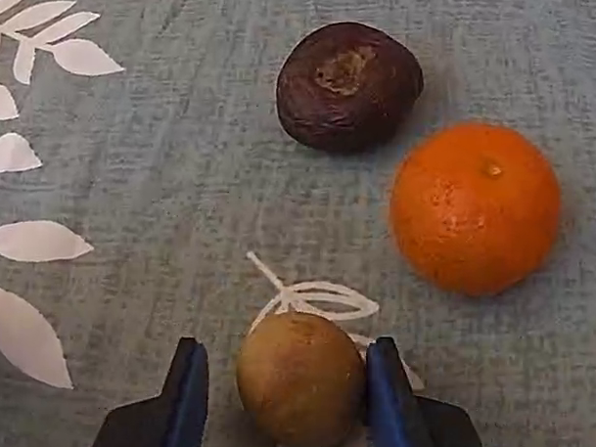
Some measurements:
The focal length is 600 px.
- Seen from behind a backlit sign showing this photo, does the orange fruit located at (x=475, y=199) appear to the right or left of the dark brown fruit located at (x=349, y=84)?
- left
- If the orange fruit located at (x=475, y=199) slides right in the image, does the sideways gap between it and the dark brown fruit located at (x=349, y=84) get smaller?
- no
